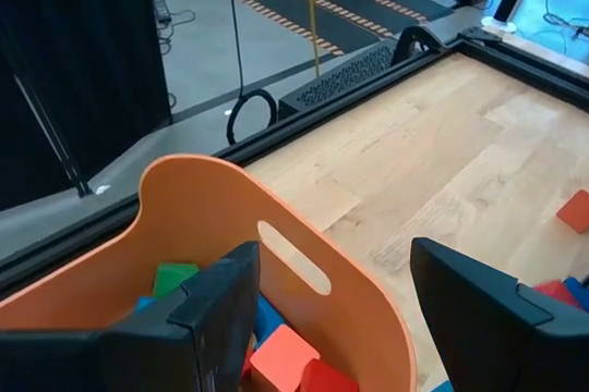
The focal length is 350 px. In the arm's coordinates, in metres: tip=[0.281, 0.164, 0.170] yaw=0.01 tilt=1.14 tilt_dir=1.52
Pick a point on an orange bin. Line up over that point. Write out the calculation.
Orange bin: pixel (205, 205)
Spot straight below the gripper: (290, 381)
Error right in the picture ≈ -0.061 m
Error up in the picture ≈ 0.097 m
Picture right, in the arm's axes = (cos(yaw), sin(yaw)) = (cos(0.01), sin(0.01)) = (1.000, 0.010)
Picture up, in the arm's axes = (-sin(yaw), cos(yaw)) = (-0.010, 1.000)
Move = error right * picture right + error up * picture up = -0.061 * (1.000, 0.010) + 0.097 * (-0.010, 1.000) = (-0.062, 0.096) m
New position = tip + move = (0.281, 0.164) + (-0.062, 0.096) = (0.219, 0.260) m
Length of the move = sqrt((-0.062)^2 + 0.096^2) = 0.114 m
Lined up to begin with (within 0.02 m)? 0.114 >= 0.02, so no
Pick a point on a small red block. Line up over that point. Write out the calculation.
Small red block: pixel (314, 376)
Spot straight below the gripper: (290, 381)
Error right in the picture ≈ 0.012 m
Error up in the picture ≈ 0.001 m
Picture right, in the arm's axes = (cos(yaw), sin(yaw)) = (cos(0.01), sin(0.01)) = (1.000, 0.010)
Picture up, in the arm's axes = (-sin(yaw), cos(yaw)) = (-0.010, 1.000)
Move = error right * picture right + error up * picture up = 0.012 * (1.000, 0.010) + 0.001 * (-0.010, 1.000) = (0.012, 0.001) m
New position = tip + move = (0.281, 0.164) + (0.012, 0.001) = (0.293, 0.165) m
Length of the move = sqrt(0.012^2 + 0.001^2) = 0.012 m
Lined up to begin with (within 0.02 m)? 0.012 < 0.02, so yes
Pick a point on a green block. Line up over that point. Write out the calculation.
Green block: pixel (173, 272)
Spot straight below the gripper: (290, 381)
Error right in the picture ≈ -0.081 m
Error up in the picture ≈ 0.073 m
Picture right, in the arm's axes = (cos(yaw), sin(yaw)) = (cos(0.01), sin(0.01)) = (1.000, 0.010)
Picture up, in the arm's axes = (-sin(yaw), cos(yaw)) = (-0.010, 1.000)
Move = error right * picture right + error up * picture up = -0.081 * (1.000, 0.010) + 0.073 * (-0.010, 1.000) = (-0.082, 0.072) m
New position = tip + move = (0.281, 0.164) + (-0.082, 0.072) = (0.199, 0.236) m
Length of the move = sqrt((-0.082)^2 + 0.072^2) = 0.109 m
Lined up to begin with (within 0.02 m)? 0.109 >= 0.02, so no
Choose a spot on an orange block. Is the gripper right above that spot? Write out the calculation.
Orange block: pixel (581, 212)
Spot straight below the gripper: (290, 381)
Error right in the picture ≈ 0.303 m
Error up in the picture ≈ 0.183 m
Picture right, in the arm's axes = (cos(yaw), sin(yaw)) = (cos(0.01), sin(0.01)) = (1.000, 0.010)
Picture up, in the arm's axes = (-sin(yaw), cos(yaw)) = (-0.010, 1.000)
Move = error right * picture right + error up * picture up = 0.303 * (1.000, 0.010) + 0.183 * (-0.010, 1.000) = (0.301, 0.186) m
New position = tip + move = (0.281, 0.164) + (0.301, 0.186) = (0.582, 0.350) m
Length of the move = sqrt(0.301^2 + 0.186^2) = 0.354 m
Lined up (within 0.02 m)? 0.354 >= 0.02, so no
